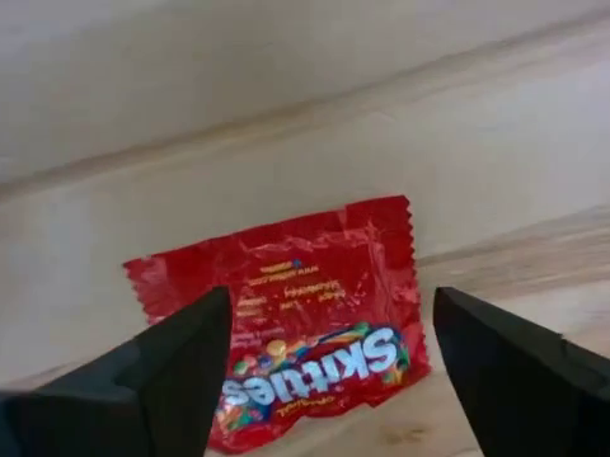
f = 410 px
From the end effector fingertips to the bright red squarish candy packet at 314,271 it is 16 millimeters.
